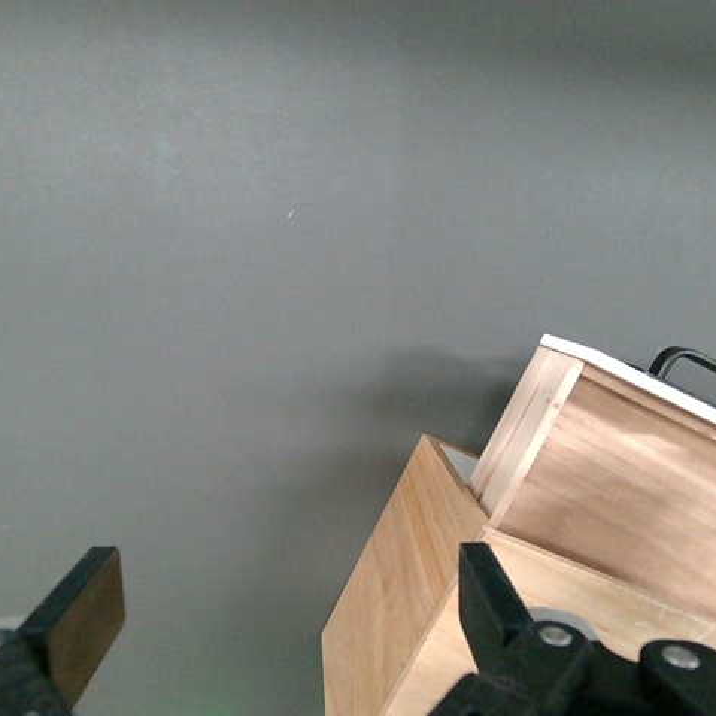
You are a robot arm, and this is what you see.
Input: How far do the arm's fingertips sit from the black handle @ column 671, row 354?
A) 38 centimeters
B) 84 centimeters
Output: A) 38 centimeters
